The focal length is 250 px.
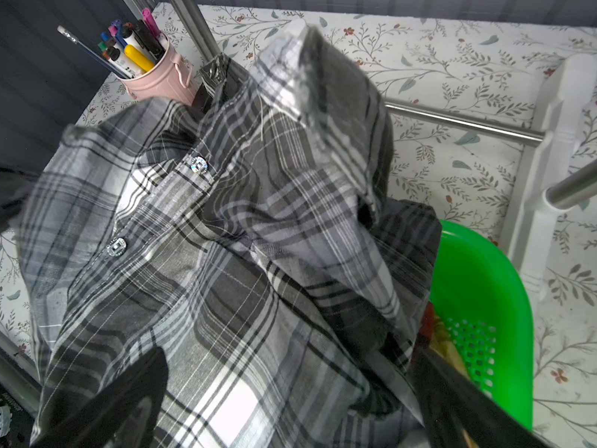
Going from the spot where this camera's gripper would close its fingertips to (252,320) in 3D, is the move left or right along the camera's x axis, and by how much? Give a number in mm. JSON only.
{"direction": "left", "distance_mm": 26}

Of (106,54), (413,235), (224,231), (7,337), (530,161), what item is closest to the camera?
(224,231)

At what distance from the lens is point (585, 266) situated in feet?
0.883

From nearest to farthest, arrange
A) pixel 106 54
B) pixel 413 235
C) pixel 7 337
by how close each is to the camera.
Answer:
pixel 413 235
pixel 106 54
pixel 7 337

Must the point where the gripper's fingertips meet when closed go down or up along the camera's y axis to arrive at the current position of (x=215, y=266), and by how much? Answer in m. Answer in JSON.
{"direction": "up", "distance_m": 0.024}

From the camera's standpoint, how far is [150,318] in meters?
0.174

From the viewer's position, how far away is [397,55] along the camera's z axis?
0.402 meters

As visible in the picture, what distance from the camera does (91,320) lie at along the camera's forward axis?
173mm

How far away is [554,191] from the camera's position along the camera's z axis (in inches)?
9.27

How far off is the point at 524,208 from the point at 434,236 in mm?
152

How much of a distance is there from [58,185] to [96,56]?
0.249 meters

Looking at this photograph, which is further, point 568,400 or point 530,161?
point 530,161

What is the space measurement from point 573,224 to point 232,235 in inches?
14.45

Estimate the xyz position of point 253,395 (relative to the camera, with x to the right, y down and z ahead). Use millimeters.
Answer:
(-23, 83, 131)

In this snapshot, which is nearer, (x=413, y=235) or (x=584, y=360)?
(x=413, y=235)

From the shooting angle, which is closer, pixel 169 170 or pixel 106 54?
pixel 169 170

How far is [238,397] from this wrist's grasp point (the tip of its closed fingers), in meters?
0.024

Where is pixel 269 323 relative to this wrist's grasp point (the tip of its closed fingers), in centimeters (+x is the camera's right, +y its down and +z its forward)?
(-1.6, 0.3, 4.7)

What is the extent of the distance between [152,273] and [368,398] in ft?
0.538

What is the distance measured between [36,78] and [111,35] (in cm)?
30.5

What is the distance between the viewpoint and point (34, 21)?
469 mm

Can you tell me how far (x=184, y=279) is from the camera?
179 millimetres

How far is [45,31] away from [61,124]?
165mm

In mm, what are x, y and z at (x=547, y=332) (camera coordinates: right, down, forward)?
(251, 102, 259)

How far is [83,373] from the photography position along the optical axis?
162 millimetres

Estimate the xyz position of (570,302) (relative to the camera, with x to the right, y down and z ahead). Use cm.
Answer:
(27.7, 7.5, 26.2)

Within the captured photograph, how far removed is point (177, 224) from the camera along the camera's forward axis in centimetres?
18.6
